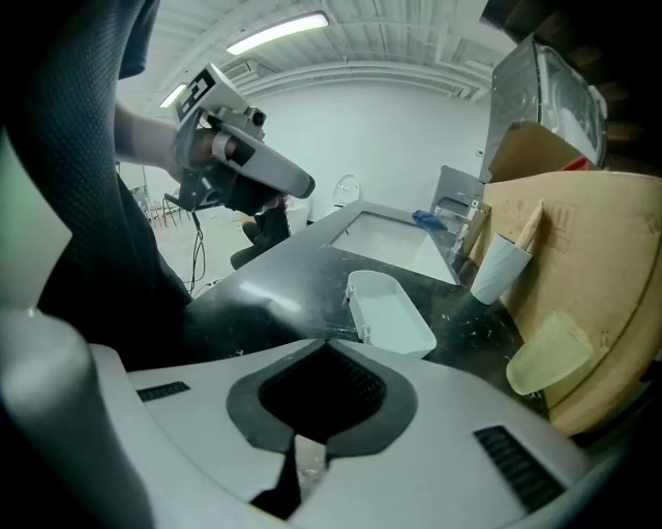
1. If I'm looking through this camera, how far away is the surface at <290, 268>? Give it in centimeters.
Maybe 25.2 cm.
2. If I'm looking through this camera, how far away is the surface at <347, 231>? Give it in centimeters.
Maybe 43.6 cm.
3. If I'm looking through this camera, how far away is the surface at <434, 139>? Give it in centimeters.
Maybe 161.1 cm.
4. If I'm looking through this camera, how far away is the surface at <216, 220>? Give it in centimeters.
Maybe 269.0 cm.
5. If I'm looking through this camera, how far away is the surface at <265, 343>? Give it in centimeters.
Maybe 14.0 cm.
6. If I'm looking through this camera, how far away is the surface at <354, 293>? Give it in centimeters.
Maybe 18.4 cm.
